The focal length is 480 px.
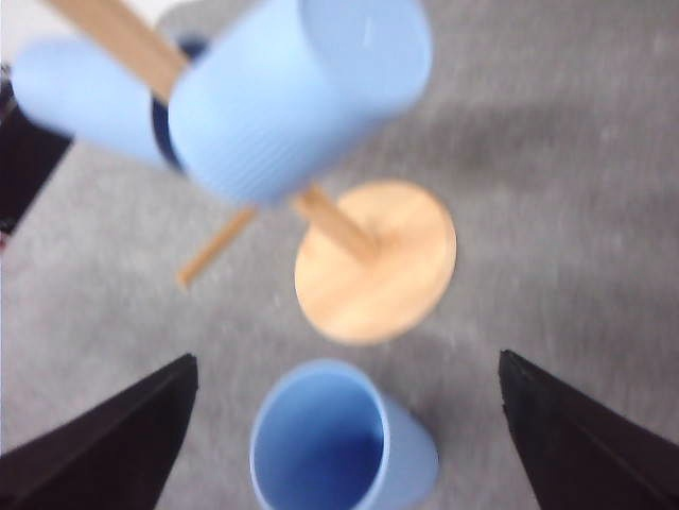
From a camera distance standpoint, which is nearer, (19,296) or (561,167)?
(561,167)

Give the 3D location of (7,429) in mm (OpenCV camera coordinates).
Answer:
(-401, 207, 564)

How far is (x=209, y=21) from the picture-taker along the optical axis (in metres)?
0.803

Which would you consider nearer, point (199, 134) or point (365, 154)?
point (199, 134)

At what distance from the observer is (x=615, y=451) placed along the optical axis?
79 mm

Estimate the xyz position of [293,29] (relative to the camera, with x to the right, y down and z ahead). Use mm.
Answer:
(-19, -77, 165)

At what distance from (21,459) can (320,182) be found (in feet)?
1.411

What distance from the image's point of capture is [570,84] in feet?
1.303

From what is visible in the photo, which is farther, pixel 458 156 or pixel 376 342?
pixel 458 156

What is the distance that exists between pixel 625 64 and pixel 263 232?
35.4 cm

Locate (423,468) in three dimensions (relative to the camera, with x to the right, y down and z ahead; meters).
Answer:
(0.044, 0.127, 0.285)

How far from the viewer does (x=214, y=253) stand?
0.272m

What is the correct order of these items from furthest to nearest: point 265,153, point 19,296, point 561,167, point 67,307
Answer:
1. point 19,296
2. point 67,307
3. point 561,167
4. point 265,153

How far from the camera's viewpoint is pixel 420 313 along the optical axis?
1.203 ft

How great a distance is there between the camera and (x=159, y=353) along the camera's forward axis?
0.496m

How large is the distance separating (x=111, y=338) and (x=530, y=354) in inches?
17.73

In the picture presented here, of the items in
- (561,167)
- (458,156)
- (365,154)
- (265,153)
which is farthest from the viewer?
(365,154)

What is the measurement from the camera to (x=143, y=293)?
0.554 m

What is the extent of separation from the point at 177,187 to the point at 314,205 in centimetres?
35.8

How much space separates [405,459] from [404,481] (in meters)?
0.014

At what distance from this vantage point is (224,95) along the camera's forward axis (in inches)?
7.48

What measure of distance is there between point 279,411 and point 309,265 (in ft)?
0.573

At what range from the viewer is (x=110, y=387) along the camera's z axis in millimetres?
508
